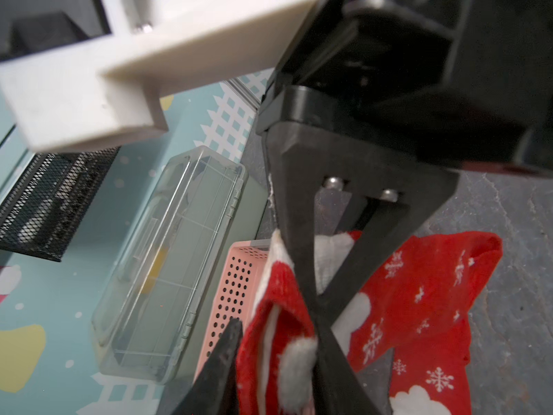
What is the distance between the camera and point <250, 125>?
915 millimetres
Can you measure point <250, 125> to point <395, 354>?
823 millimetres
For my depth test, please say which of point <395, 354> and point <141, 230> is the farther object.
point <141, 230>
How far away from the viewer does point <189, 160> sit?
475 millimetres
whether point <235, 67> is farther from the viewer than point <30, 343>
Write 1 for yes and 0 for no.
0
